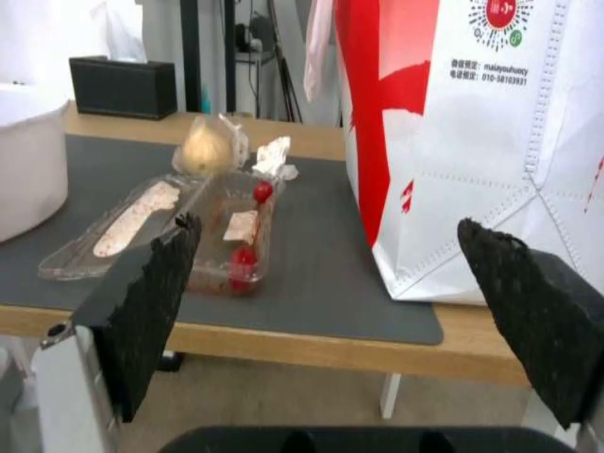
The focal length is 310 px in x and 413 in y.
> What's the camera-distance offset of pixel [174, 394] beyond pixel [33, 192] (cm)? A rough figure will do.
77 centimeters
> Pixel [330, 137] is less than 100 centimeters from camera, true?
yes
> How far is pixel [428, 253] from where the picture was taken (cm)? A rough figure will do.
28 centimeters
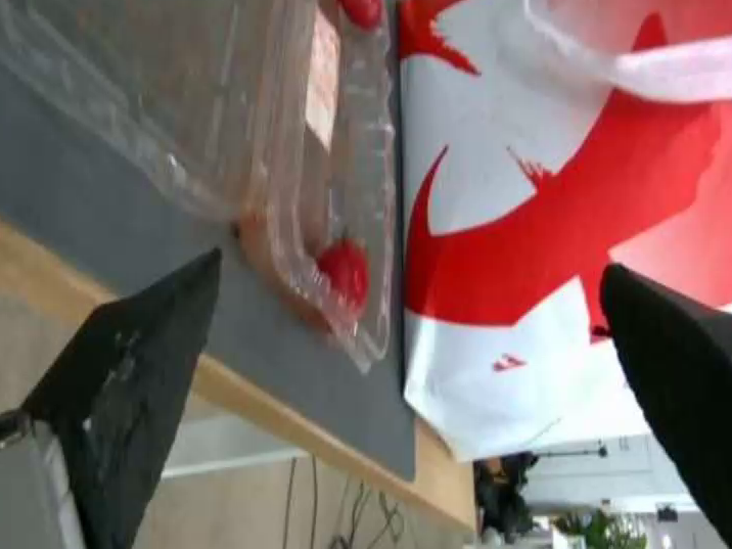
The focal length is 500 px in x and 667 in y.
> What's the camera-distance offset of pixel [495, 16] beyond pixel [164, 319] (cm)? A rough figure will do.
28 centimeters
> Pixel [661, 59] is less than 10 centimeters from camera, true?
no
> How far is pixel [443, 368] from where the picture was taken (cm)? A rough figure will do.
32 centimeters
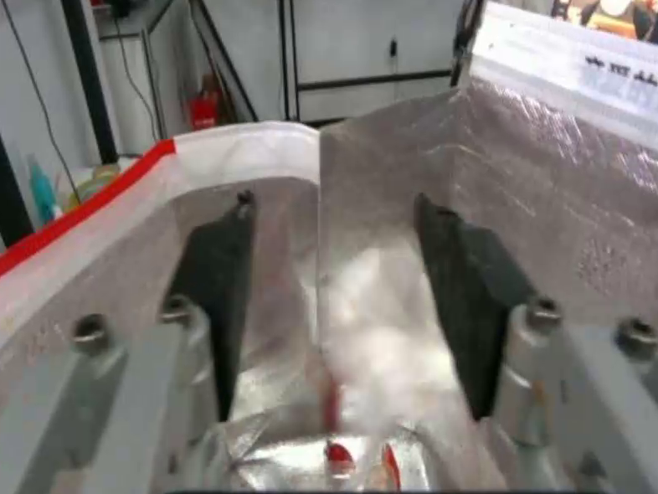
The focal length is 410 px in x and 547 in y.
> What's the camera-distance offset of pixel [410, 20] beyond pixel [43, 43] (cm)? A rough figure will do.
170 centimeters
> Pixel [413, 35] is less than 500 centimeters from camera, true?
yes
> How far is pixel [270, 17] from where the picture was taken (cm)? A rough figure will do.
253 centimeters
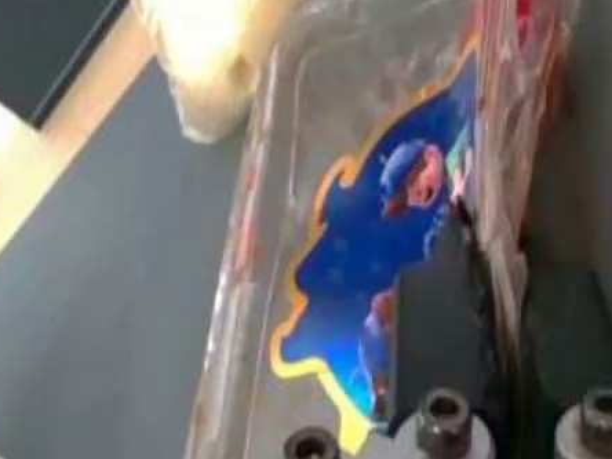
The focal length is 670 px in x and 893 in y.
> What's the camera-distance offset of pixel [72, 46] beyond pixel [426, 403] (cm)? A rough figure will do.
56 centimeters
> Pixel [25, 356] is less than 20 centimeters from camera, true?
no
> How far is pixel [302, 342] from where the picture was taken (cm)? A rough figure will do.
18 centimeters
